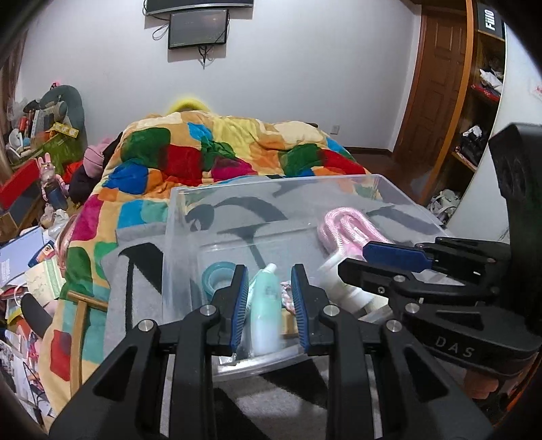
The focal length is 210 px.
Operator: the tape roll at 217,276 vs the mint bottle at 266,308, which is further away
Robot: the tape roll
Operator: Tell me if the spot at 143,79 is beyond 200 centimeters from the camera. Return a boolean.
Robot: false
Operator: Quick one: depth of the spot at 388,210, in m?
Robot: 0.244 meters
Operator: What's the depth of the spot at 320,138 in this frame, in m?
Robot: 0.749 meters
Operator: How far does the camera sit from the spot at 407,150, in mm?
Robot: 1883 millimeters
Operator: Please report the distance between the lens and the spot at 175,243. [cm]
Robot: 13.9 centimeters
